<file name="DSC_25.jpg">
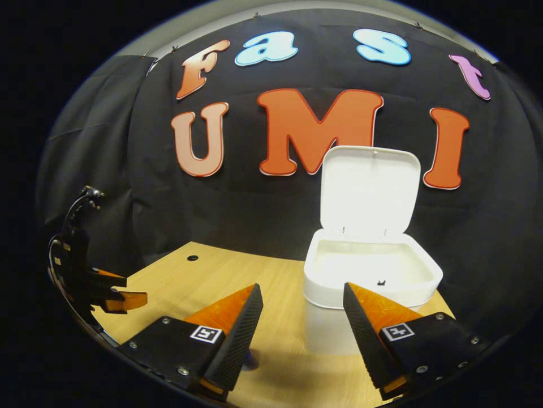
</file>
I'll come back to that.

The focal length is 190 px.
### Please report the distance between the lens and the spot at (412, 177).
0.251 m

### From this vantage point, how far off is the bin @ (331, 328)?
0.186 m

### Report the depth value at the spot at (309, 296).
0.189 m

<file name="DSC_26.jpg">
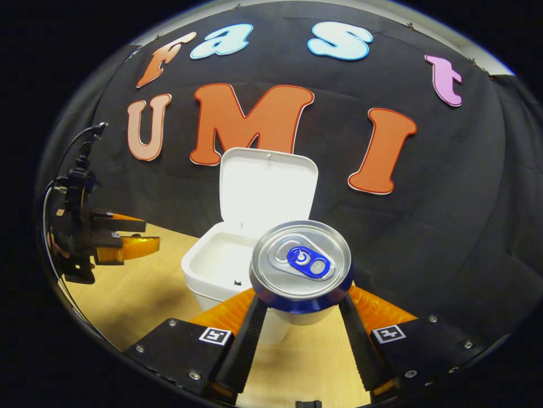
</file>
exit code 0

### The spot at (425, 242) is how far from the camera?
0.439 m

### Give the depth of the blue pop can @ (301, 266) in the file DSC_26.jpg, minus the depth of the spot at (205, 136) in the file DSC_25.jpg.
-0.528 m

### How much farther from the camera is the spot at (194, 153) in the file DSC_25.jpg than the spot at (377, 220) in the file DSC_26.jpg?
0.146 m

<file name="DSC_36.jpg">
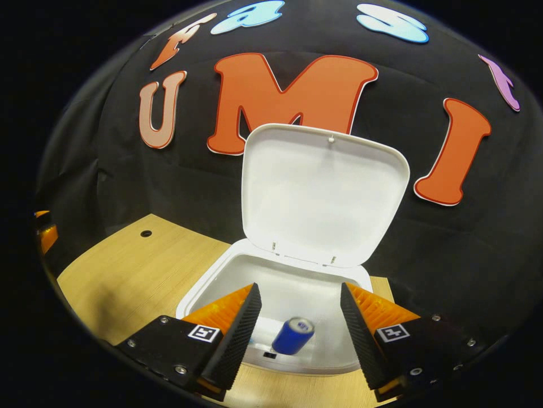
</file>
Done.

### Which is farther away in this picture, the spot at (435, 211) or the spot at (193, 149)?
the spot at (193, 149)

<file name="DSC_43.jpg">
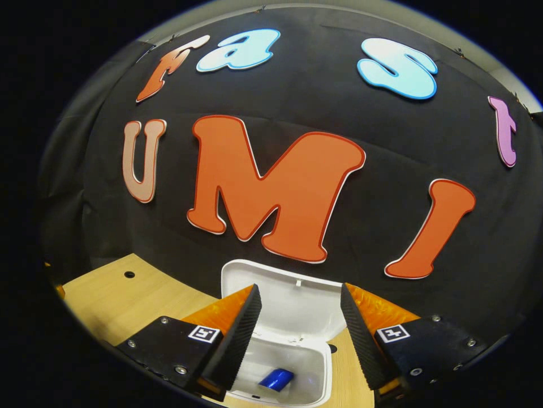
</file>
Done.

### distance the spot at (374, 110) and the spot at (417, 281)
0.420 m

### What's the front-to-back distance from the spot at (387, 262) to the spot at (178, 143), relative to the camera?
0.045 m

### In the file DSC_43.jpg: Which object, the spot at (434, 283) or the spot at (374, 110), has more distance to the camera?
the spot at (434, 283)

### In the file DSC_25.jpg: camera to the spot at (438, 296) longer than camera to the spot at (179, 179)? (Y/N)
N

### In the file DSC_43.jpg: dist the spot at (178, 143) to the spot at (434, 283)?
0.703 m

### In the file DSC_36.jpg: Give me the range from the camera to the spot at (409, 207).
0.334 m

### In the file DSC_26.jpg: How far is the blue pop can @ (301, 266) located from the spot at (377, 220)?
0.541 m

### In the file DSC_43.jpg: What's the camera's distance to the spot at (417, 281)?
0.280 m

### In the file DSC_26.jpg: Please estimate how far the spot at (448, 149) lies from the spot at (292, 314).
0.556 m

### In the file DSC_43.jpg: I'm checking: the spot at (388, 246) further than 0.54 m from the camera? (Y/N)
N

